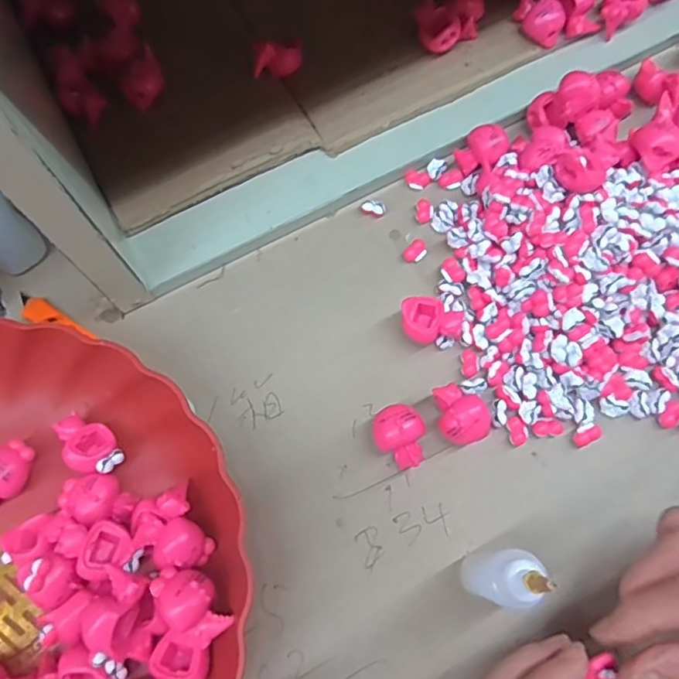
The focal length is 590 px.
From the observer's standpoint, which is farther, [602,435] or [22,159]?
[602,435]

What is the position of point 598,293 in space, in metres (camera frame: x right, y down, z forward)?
(0.138, -0.024, 0.312)

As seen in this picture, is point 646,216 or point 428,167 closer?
point 646,216

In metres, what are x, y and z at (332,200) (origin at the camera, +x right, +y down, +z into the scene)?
(-0.004, -0.083, 0.354)

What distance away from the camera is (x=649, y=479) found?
29.9cm

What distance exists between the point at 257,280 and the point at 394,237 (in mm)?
86

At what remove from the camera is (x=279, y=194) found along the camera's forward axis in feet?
1.158

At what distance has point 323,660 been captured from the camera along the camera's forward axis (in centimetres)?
27.9

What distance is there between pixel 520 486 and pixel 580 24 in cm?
28.8

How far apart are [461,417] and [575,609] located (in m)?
0.105

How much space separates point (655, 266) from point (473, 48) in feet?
0.606

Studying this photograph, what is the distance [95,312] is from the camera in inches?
13.58

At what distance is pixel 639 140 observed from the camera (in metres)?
0.330

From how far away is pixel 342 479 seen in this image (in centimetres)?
30.7

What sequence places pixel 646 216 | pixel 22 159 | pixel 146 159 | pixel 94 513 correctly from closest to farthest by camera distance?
pixel 22 159, pixel 94 513, pixel 646 216, pixel 146 159

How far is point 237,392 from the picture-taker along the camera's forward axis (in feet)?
1.065

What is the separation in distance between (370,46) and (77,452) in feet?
0.987

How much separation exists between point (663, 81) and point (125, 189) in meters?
0.333

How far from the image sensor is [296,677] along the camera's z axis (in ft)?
0.905

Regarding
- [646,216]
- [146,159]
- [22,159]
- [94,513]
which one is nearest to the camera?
[22,159]

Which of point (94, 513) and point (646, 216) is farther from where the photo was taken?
point (646, 216)

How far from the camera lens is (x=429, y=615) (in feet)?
0.921

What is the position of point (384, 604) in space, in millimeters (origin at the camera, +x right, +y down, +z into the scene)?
(22, 128, 285)
